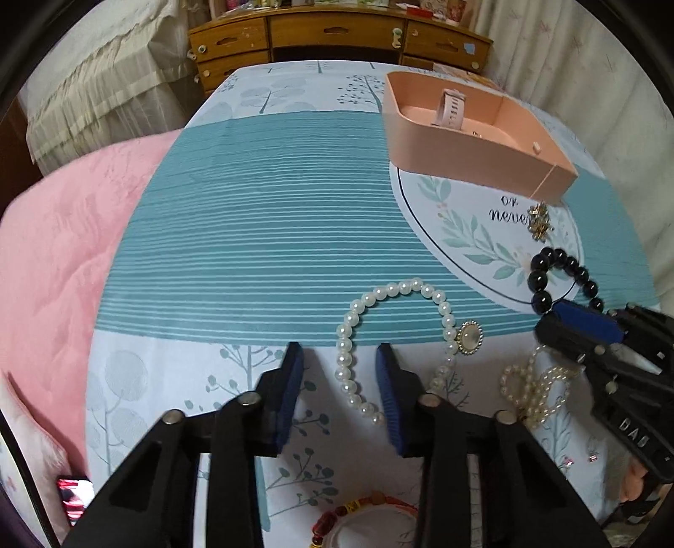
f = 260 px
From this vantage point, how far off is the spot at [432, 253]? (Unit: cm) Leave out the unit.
15.5
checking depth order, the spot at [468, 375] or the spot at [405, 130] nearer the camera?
spot at [468, 375]
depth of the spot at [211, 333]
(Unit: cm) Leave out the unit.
13.3
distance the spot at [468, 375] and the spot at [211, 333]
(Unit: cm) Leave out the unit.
14.6
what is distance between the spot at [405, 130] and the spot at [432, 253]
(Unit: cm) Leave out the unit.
8.9
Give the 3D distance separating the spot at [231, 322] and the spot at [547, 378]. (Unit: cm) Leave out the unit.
20.2
